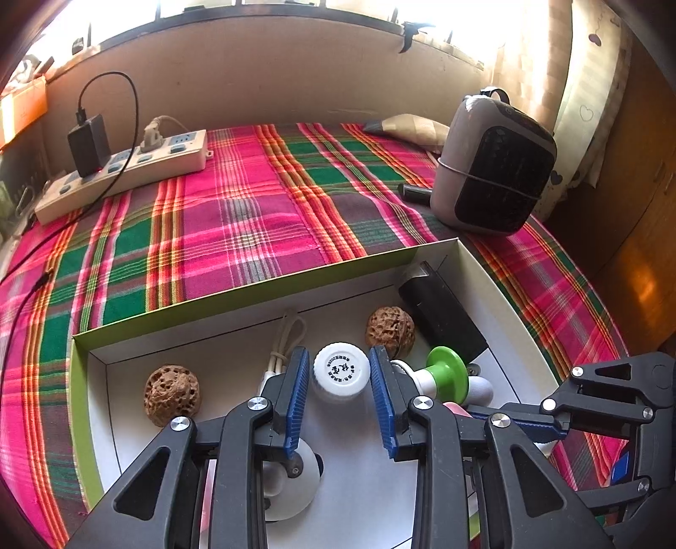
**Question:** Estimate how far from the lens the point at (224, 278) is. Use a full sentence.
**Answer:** The distance from the camera to the point at (224, 278) is 6.1 inches.

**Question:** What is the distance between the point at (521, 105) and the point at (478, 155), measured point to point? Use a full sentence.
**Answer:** The straight-line distance between the point at (521, 105) and the point at (478, 155) is 13.5 inches.

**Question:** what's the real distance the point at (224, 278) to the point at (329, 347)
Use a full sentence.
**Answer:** The 3D distance between the point at (224, 278) and the point at (329, 347) comes to 3.3 inches.

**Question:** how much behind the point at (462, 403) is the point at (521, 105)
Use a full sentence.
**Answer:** The point at (521, 105) is more remote from the camera than the point at (462, 403) by 7.3 inches.

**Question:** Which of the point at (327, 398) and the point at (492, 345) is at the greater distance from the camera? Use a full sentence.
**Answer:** Given the point at (327, 398) and the point at (492, 345), the farther one from the lens is the point at (492, 345).

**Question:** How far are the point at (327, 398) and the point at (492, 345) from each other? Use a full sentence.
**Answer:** Measured point to point, the point at (327, 398) and the point at (492, 345) are 4.6 inches apart.

